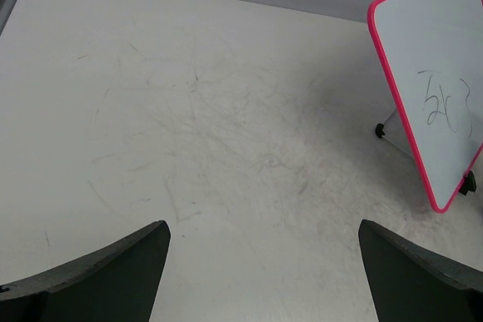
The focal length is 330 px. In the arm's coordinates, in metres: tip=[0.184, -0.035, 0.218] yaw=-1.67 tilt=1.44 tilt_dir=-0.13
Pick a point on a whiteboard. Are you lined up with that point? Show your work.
Whiteboard: at (430, 32)
Going straight down, the gripper lands at: (220, 314)
Offset right in the image ≈ 0.234 m
Offset up in the image ≈ 0.334 m
Image right, in the arm's axes = (cos(yaw), sin(yaw)) = (cos(-1.67), sin(-1.67)) = (-0.099, -0.995)
Image up, in the arm's axes = (-sin(yaw), cos(yaw)) = (0.995, -0.099)
Move = offset right × image right + offset up × image up = 0.234 × (-0.099, -0.995) + 0.334 × (0.995, -0.099) = (0.309, -0.266) m
New position = tip + move = (0.184, -0.035) + (0.309, -0.266) = (0.493, -0.301) m
Length of the move = √(0.309² + (-0.266)²) = 0.408 m
Lined up (within 0.02 m)? 0.408 ≥ 0.02, so no
